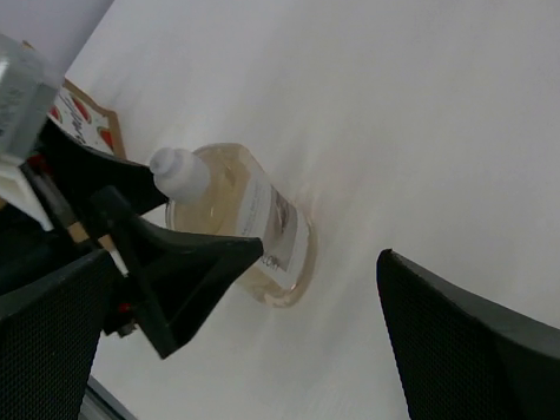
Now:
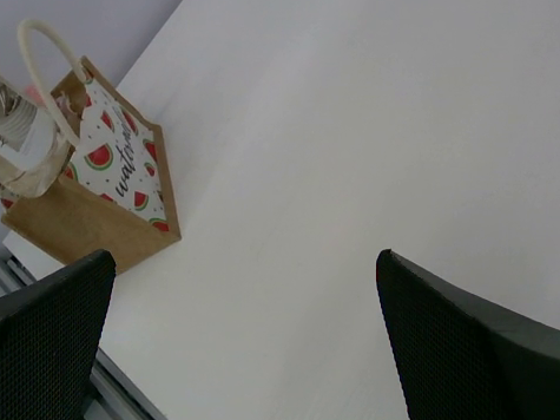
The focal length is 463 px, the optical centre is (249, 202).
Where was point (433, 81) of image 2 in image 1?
[394, 53]
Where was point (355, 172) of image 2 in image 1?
[319, 152]
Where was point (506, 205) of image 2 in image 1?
[473, 179]
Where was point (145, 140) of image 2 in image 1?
[100, 128]
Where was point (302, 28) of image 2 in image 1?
[257, 1]
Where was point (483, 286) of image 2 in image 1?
[454, 263]
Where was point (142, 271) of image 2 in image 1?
hidden
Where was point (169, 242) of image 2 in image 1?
hidden
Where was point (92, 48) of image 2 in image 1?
[37, 32]
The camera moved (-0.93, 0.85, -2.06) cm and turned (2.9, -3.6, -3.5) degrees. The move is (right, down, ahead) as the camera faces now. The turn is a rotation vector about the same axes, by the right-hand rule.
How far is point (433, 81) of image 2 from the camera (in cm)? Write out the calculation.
In image 1: (394, 53)
Lens distortion: small
Corrected for the turn = (394, 53) rotated by (-2.9, 3.6, 3.5) degrees = (433, 85)
Parallax in y = 85 - 81 = 4 px, too small to triangulate
Estimated depth ~ 47.8 cm
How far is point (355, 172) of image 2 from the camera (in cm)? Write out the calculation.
In image 1: (319, 152)
Lens distortion: small
Corrected for the turn = (319, 152) rotated by (-2.9, 3.6, 3.5) degrees = (351, 180)
Parallax in y = 180 - 172 = 8 px, too small to triangulate
Estimated depth ~ 47.2 cm
